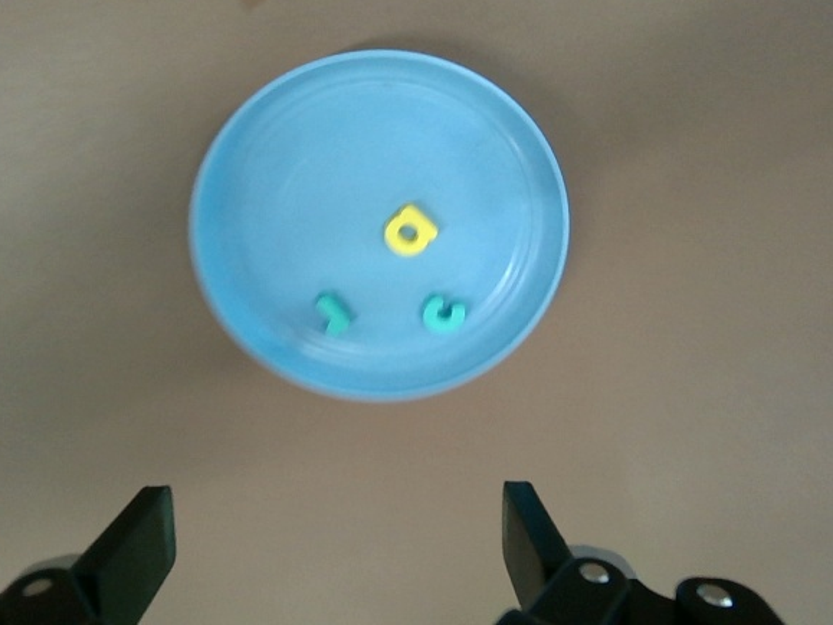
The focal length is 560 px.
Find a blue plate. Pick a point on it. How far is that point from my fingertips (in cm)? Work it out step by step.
Where the fingertips would meet: pixel (342, 496), depth ~ 16.4 cm
Blue plate: pixel (380, 203), depth ~ 30.2 cm
Forward = object depth - fingertip depth = 30.2 - 16.4 = 13.8 cm
Right of the fingertips ~ 1.2 cm
Down from the fingertips ~ -10.6 cm
Total distance = sqrt(forward**2 + right**2 + down**2) = sqrt(13.8**2 + 1.2**2 + (-10.6)**2) = 17.4 cm
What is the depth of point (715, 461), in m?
0.400
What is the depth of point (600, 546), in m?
0.443
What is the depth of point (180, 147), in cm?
29.1
